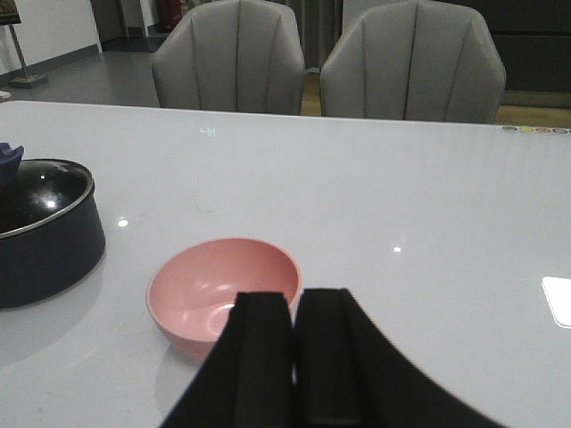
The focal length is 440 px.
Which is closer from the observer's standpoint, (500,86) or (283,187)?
(283,187)

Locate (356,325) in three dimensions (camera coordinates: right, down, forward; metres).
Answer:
(0.016, 0.026, 0.094)

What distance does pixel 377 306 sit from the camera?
43.6 cm

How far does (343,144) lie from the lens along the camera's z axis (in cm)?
78.1

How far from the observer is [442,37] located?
117.6 cm

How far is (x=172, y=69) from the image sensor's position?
1.333m

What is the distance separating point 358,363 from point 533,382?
35.4 cm

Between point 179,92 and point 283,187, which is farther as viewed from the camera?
point 179,92

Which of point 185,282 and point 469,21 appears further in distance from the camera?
point 469,21

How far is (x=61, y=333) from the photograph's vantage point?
41.9cm

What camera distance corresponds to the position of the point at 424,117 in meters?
1.246

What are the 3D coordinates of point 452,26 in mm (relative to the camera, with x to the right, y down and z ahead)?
(446, -466, 1163)

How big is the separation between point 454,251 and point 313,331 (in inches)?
18.01

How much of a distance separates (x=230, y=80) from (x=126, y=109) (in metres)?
0.484

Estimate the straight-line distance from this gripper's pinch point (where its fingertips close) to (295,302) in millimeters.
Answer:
262

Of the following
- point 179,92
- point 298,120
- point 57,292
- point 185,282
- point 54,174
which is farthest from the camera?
point 179,92

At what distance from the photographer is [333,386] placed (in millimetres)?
77

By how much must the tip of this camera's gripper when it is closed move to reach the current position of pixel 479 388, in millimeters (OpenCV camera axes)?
(155, 116, 239)

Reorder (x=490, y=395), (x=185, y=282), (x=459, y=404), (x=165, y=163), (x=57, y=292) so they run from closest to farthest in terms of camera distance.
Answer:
(x=459, y=404) < (x=490, y=395) < (x=185, y=282) < (x=57, y=292) < (x=165, y=163)

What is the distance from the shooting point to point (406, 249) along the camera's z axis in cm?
51.5

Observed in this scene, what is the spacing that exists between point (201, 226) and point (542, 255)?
0.404 metres

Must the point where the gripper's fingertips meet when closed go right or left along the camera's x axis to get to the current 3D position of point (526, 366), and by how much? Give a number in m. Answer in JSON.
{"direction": "right", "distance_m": 0.202}

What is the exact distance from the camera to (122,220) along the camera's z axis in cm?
58.7

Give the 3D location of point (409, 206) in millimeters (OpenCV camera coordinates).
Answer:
(171, 4, 596)

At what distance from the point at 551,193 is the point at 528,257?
17.2cm

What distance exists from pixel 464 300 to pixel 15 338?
17.03 inches

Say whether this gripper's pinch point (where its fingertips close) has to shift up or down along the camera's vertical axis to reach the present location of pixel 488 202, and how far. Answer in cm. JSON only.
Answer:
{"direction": "up", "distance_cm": 3.3}
